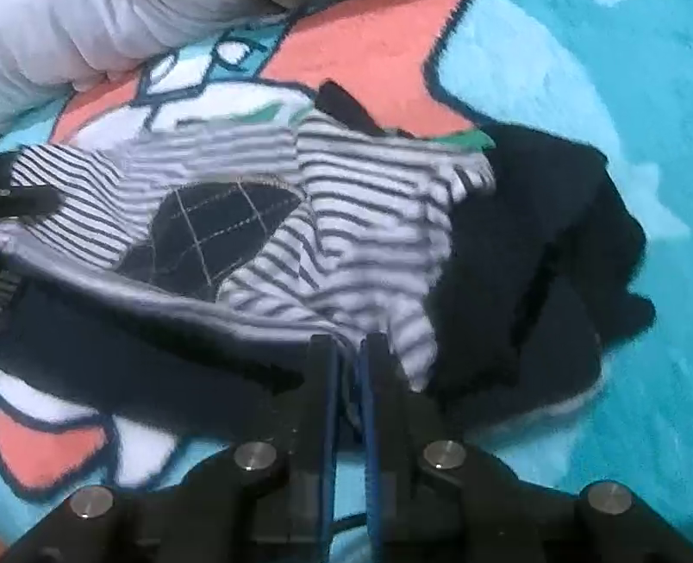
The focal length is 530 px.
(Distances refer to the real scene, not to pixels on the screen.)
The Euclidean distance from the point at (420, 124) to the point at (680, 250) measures 14 cm.
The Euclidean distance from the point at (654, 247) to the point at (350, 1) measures 28 cm.
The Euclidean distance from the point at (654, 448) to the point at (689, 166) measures 11 cm.
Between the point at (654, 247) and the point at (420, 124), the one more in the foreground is the point at (654, 247).
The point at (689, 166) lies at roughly 17 cm from the camera.
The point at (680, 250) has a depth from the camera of 16 cm.
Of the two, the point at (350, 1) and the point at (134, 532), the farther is the point at (350, 1).
